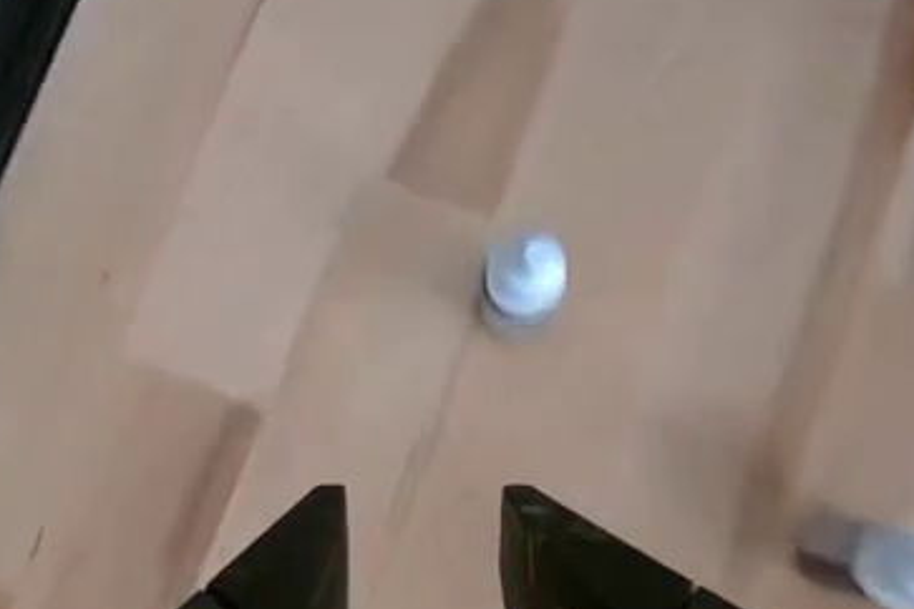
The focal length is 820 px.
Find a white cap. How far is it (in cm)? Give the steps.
Pixel: (527, 270)
Edges: (487, 276), (565, 276)
Span in pixels = 565 - 487 = 78 px
Real span ≈ 1.7 cm
Distance = focal length × real span / span in pixels = 820 × 1.7 / 78 = 17.9 cm
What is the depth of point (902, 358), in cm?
20.5
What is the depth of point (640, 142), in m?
0.216
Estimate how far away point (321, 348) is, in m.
0.216
